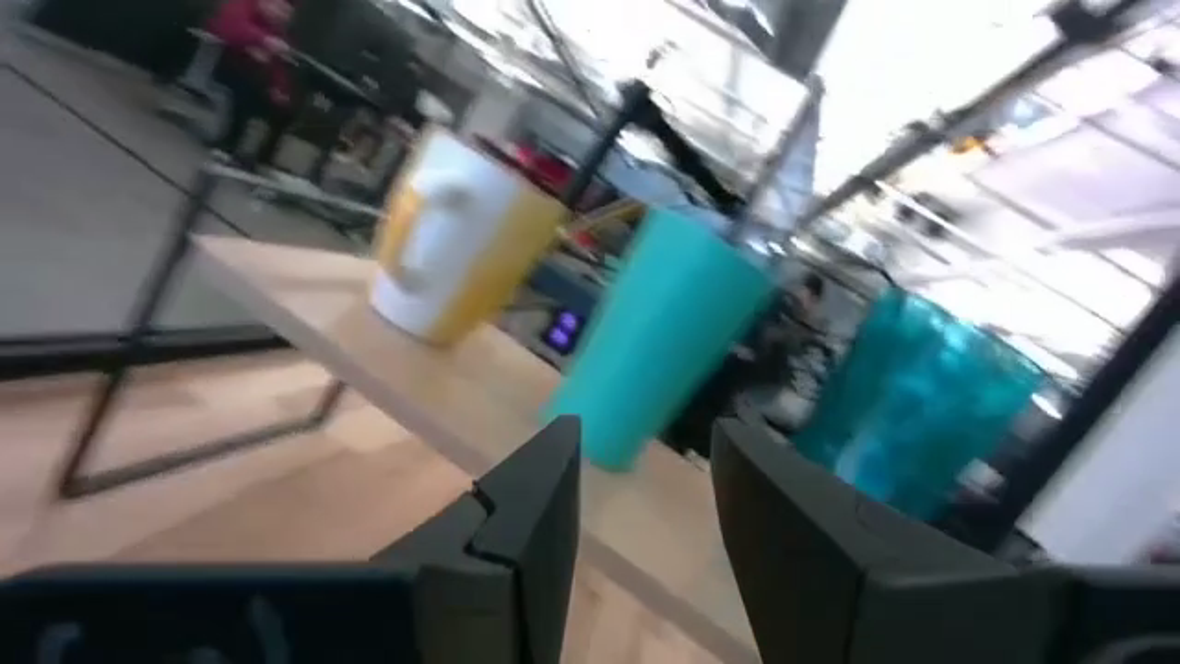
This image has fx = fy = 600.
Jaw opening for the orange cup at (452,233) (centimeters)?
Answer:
About 8.1 cm
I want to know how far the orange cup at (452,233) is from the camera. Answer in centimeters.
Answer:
About 30.3 cm
